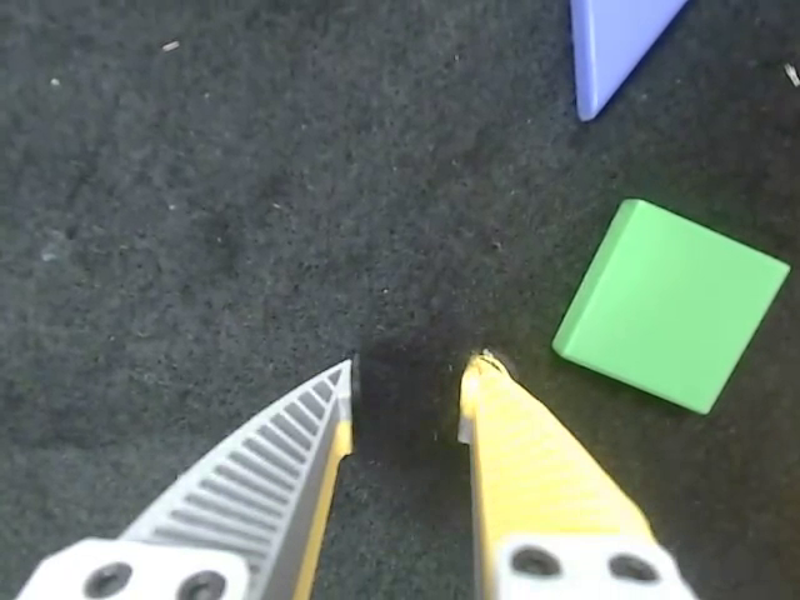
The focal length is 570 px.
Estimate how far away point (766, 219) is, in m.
0.131
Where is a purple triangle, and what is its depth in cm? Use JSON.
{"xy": [615, 31], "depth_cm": 11.9}
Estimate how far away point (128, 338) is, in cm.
14.3
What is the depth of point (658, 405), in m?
0.141
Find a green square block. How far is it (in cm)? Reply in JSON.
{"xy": [673, 299], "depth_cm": 12.7}
